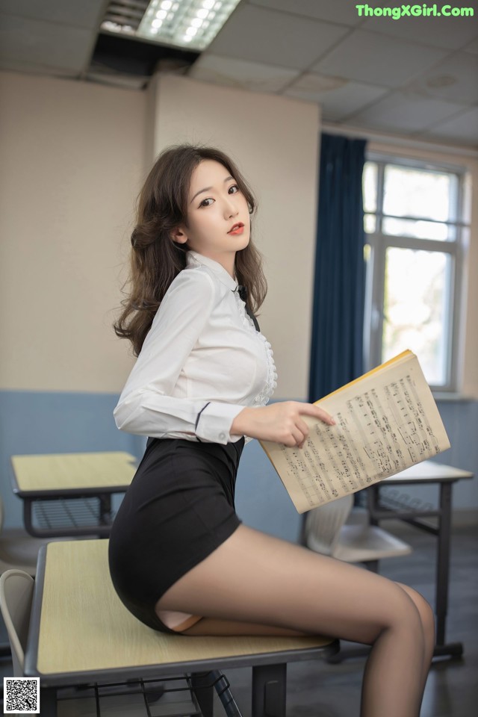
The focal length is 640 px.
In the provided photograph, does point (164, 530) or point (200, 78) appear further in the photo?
point (200, 78)

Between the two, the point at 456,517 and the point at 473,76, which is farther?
the point at 456,517

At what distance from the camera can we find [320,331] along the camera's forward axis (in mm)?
4531

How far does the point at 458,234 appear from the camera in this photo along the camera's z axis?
5164 mm

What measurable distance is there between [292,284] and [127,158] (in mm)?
1338

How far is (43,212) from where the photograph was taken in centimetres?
399

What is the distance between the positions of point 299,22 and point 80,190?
1679 millimetres

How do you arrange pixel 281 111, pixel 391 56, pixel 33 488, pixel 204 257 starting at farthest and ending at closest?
1. pixel 281 111
2. pixel 391 56
3. pixel 33 488
4. pixel 204 257

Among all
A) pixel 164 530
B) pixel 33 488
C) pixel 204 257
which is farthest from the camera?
pixel 33 488

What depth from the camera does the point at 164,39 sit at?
11.5 ft

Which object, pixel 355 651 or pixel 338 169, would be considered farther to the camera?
pixel 338 169

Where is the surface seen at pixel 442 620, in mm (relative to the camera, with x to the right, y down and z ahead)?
(872, 1121, 2746)

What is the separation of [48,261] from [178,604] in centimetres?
333

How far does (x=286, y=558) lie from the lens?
1.04m

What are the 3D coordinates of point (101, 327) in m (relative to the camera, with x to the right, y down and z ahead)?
(-0.88, -0.20, 4.11)

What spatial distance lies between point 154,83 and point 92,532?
284 centimetres

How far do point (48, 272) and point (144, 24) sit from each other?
1539mm

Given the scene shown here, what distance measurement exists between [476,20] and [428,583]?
2.92 m

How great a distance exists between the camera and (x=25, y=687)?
976 mm

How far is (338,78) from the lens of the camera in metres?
3.82

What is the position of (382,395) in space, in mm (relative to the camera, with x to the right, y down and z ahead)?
(250, 64, 1116)

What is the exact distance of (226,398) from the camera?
1.19 meters

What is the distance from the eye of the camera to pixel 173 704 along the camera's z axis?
4.21 ft
